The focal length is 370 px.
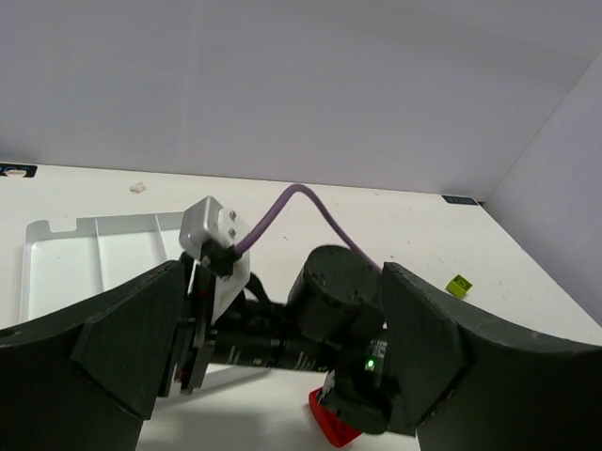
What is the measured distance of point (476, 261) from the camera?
0.758 m

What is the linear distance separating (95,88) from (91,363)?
0.585 meters

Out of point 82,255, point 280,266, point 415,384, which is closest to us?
point 415,384

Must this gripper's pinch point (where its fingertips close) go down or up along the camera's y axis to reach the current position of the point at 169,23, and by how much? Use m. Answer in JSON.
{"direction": "up", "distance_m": 0.309}

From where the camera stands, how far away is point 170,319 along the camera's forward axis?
5.32 inches

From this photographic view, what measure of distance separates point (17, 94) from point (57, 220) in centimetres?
19.2

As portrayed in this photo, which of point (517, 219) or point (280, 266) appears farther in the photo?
point (517, 219)

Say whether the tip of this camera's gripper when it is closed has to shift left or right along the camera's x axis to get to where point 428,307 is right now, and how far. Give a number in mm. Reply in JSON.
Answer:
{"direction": "right", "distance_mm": 40}

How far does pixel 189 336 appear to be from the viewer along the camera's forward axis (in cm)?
25.8

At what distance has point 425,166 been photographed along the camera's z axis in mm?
864

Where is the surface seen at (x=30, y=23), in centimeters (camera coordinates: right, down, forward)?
(-34.2, -26.8, 47.5)

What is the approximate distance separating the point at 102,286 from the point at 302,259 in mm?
298

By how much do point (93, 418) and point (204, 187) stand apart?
62.5 cm

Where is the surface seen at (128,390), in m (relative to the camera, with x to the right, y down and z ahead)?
(-0.046, 0.045, 0.102)

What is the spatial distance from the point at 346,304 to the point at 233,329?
0.302ft

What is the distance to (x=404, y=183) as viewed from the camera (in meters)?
0.885

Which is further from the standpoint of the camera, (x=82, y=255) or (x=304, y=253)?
(x=304, y=253)

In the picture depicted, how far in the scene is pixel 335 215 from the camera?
0.739 m

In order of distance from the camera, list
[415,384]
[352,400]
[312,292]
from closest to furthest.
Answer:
[415,384], [312,292], [352,400]

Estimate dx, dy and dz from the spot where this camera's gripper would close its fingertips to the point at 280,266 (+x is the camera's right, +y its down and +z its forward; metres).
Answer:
(-0.015, 0.042, 0.439)

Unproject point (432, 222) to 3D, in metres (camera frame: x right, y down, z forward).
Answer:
(0.310, -0.016, 0.827)

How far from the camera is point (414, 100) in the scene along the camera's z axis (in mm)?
725

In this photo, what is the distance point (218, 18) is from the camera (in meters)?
0.531

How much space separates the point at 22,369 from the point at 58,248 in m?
0.506

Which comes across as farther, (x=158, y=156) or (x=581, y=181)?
(x=581, y=181)

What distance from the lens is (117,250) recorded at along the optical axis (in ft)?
1.696

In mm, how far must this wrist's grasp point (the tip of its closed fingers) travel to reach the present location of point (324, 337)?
159
